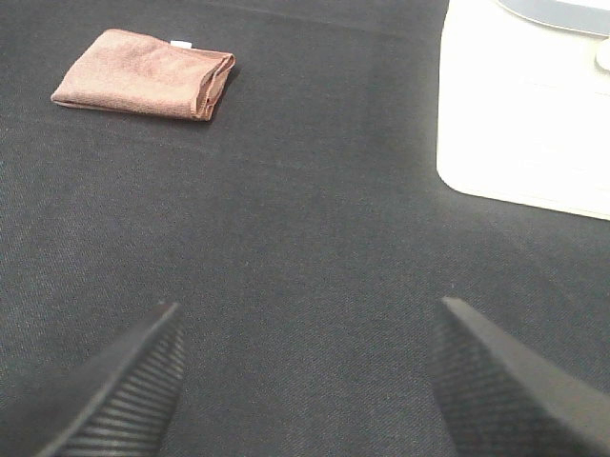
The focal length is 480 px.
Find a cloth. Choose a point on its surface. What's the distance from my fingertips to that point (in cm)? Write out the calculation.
Where the fingertips would meet: at (305, 335), depth ≈ 12.0 cm
Cloth: at (130, 71), depth ≈ 55.0 cm
Forward = object depth - fingertip depth = 55.0 - 12.0 = 43.0 cm
Right of the fingertips ≈ -20.1 cm
Down from the fingertips ≈ -19.2 cm
Distance = sqrt(forward^2 + right^2 + down^2) = sqrt(43.0^2 + (-20.1)^2 + (-19.2)^2) = 51.2 cm
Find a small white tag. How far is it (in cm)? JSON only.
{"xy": [176, 43], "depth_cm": 62.1}
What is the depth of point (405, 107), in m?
0.565
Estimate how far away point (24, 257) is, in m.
0.410
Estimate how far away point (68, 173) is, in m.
0.473
